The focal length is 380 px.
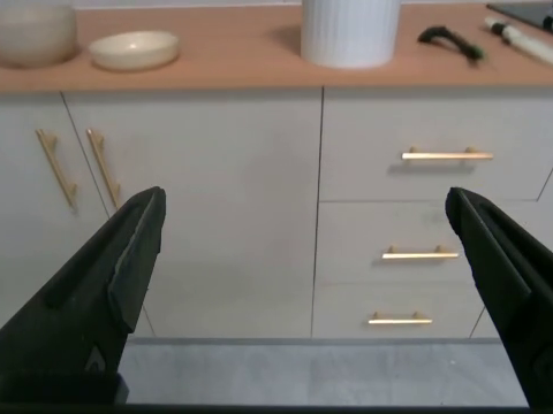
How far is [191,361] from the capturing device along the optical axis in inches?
37.82

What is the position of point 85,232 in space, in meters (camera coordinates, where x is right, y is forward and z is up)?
(-0.360, 0.714, -0.050)

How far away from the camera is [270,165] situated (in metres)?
0.599

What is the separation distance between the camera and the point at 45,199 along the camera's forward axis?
661 millimetres

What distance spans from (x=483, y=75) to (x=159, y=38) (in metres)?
0.481

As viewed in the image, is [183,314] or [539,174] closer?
[539,174]

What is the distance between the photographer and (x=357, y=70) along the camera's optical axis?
1.645 ft

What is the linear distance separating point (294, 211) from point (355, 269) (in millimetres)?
193

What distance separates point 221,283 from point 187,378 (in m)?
0.330

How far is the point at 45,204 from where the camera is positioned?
66.9 cm

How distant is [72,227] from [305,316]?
1.671ft

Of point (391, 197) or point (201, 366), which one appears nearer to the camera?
point (391, 197)

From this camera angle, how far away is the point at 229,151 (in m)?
0.585

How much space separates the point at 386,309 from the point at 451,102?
1.557ft

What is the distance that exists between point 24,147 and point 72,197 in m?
0.103

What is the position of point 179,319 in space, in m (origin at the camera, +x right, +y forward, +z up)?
(-0.222, 0.860, -0.258)

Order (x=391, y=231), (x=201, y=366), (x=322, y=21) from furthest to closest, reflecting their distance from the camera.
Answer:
1. (x=201, y=366)
2. (x=391, y=231)
3. (x=322, y=21)

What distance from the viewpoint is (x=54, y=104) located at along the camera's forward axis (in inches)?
21.54

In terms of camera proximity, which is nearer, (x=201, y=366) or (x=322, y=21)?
(x=322, y=21)

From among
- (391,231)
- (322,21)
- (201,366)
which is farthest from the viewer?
(201,366)

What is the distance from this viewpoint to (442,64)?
0.528 meters

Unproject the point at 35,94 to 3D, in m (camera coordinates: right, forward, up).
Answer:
(-0.345, 0.538, 0.160)

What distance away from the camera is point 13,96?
0.539m
